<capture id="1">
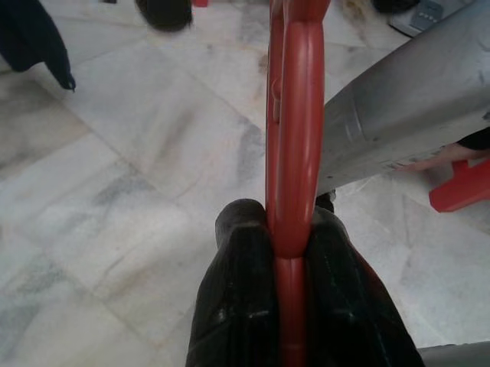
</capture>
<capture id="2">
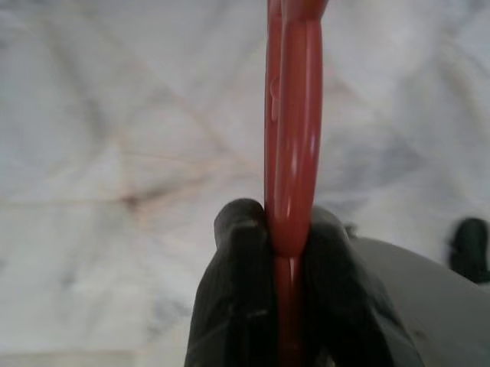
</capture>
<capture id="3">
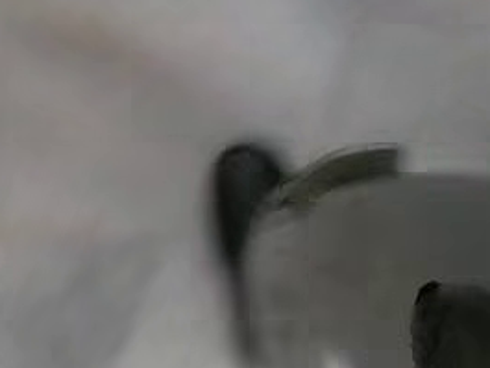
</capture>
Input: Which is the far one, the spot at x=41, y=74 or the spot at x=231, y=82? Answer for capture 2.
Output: spot at x=41, y=74
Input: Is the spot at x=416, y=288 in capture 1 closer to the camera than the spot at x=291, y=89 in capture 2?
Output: no
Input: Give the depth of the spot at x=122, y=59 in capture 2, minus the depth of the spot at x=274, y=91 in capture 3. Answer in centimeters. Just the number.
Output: 20.7
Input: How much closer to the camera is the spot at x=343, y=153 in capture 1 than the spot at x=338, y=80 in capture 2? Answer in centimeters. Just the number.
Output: 34.9
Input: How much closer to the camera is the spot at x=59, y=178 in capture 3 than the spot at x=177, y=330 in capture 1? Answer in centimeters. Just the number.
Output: 13.7
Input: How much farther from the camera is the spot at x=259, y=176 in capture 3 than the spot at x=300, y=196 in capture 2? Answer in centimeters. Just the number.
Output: 49.8
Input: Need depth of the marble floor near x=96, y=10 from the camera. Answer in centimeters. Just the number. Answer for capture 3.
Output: 54.4
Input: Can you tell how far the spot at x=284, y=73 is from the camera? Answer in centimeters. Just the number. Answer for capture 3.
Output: 56.6
